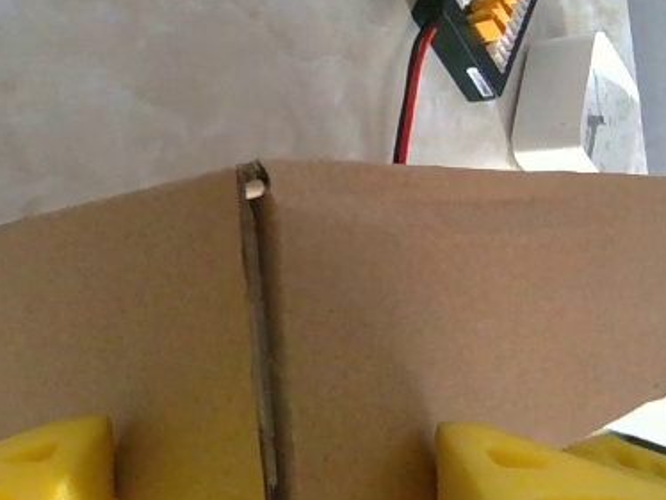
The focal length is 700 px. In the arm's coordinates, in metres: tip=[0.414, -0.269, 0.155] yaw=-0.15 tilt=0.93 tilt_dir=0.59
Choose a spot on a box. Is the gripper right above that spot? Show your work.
Box: at (275, 326)
Where the gripper would land: (272, 455)
Gap right in the image: about -0.014 m
Gap up in the image: about 0.018 m
Image right, in the arm's axes = (cos(yaw), sin(yaw)) = (cos(-0.15), sin(-0.15)) = (0.989, -0.149)
Image up, in the arm's axes = (-sin(yaw), cos(yaw)) = (0.149, 0.989)
Move = gap right * image right + gap up * image up = -0.014 * (0.989, -0.149) + 0.018 * (0.149, 0.989) = (-0.011, 0.020) m
Goal = tip + move = (0.414, -0.269) + (-0.011, 0.020) = (0.403, -0.249) m
Distance to move = sqrt((-0.011)^2 + 0.020^2) = 0.023 m
Lined up (within 0.02 m)? 0.023 >= 0.02, so no
